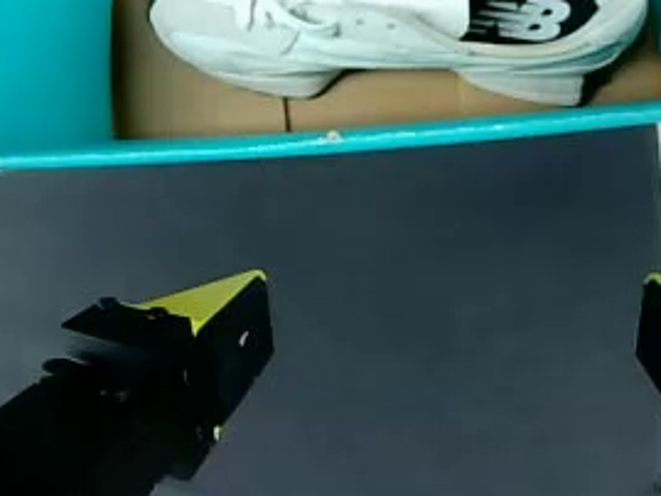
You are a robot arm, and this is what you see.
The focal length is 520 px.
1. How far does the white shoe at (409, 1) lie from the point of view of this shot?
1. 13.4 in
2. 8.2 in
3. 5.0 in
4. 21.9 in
2.
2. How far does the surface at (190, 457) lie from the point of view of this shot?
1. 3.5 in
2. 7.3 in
1.
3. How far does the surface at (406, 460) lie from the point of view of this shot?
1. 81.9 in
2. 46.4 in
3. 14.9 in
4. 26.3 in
3.
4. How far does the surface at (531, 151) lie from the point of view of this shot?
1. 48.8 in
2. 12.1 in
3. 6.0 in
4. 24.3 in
2.
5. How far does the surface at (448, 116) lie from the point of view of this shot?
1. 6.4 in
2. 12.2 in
2.
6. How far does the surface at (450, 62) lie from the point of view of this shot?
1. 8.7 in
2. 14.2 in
1.
